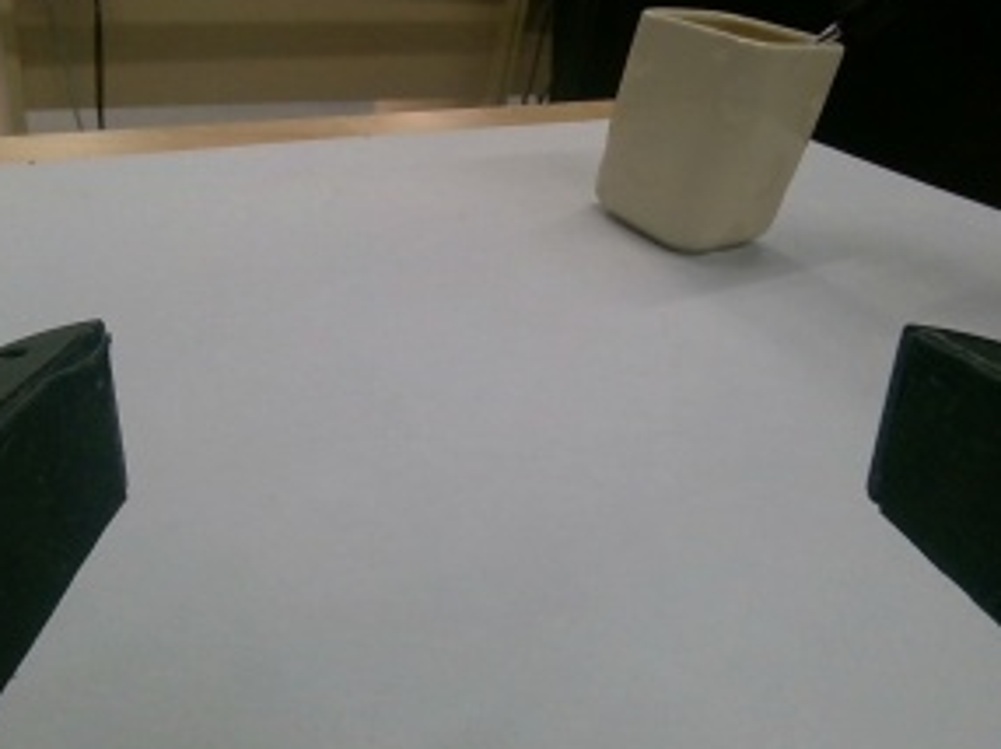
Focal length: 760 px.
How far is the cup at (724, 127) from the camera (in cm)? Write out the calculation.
Actual size ≈ 10.0 cm
Endpoints: (618, 99), (808, 150)
Size in the image = √((808 − 618)² + (150 − 99)²) = 197 px
Distance = focal length × actual size ÷ size in the image = 760 × 10.0 ÷ 197 = 38.6 cm
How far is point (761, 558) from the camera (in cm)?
21.9
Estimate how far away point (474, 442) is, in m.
0.245
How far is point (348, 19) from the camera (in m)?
1.657
